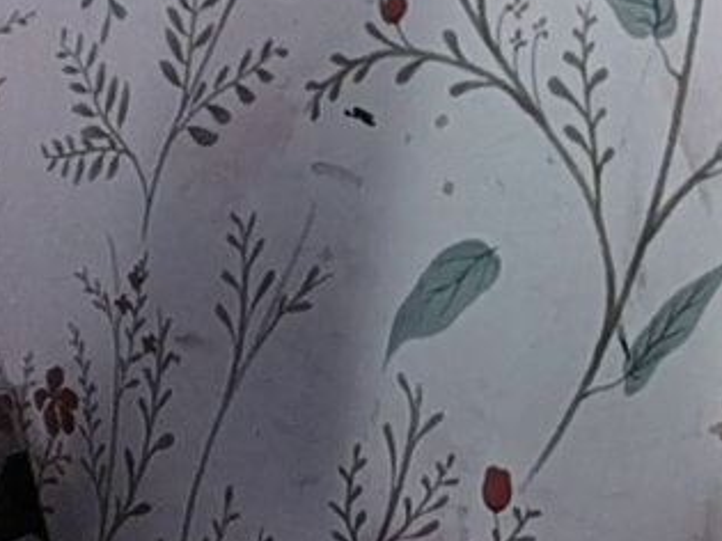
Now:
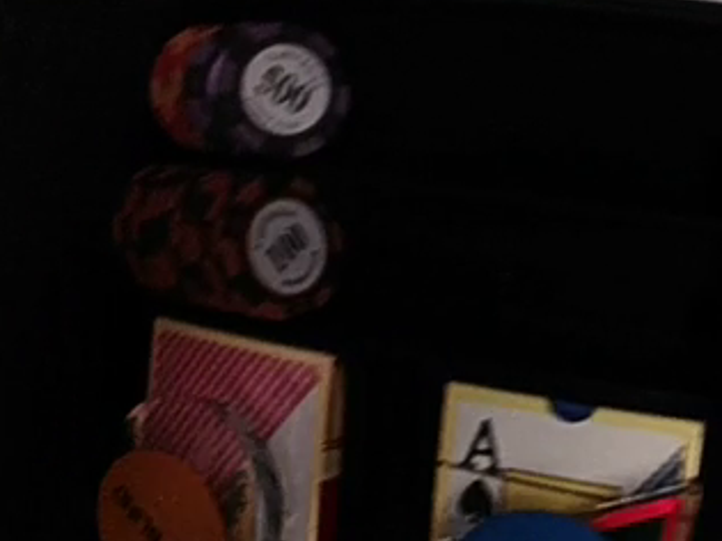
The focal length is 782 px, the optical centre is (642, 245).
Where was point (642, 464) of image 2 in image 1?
out of view
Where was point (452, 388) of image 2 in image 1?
out of view
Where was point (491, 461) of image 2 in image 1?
out of view
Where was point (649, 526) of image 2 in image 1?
out of view
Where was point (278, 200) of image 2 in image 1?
out of view
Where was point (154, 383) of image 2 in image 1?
out of view
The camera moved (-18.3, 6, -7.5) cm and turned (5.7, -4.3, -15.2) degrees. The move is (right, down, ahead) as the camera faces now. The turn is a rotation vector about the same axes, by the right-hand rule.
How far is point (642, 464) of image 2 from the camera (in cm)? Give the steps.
In image 1: out of view, so can't triangulate
Depth by eye ≈ 18.6 cm
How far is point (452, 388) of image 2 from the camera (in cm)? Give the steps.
In image 1: out of view, so can't triangulate
Depth by eye ≈ 19.2 cm
